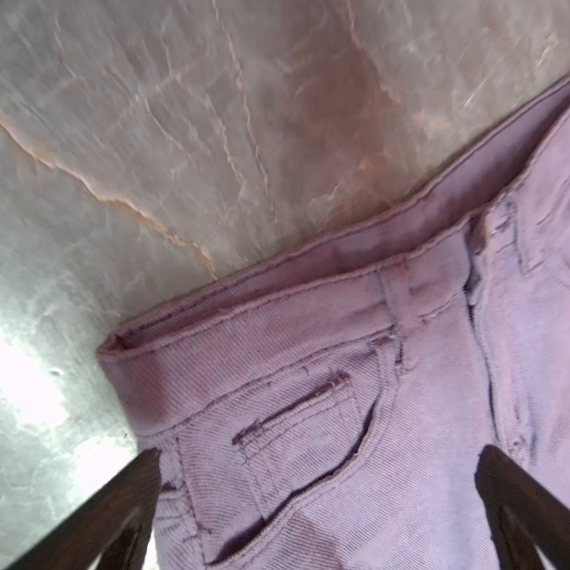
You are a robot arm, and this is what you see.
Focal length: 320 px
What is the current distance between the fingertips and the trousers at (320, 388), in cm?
5.1 cm

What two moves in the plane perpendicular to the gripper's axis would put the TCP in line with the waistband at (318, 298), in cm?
left 0.1 cm, then up 2.0 cm

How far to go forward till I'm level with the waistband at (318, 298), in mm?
58 mm

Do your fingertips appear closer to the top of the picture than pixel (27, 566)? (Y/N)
Y

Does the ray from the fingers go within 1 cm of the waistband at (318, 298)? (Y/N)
N

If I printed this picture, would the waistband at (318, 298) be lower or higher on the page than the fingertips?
higher

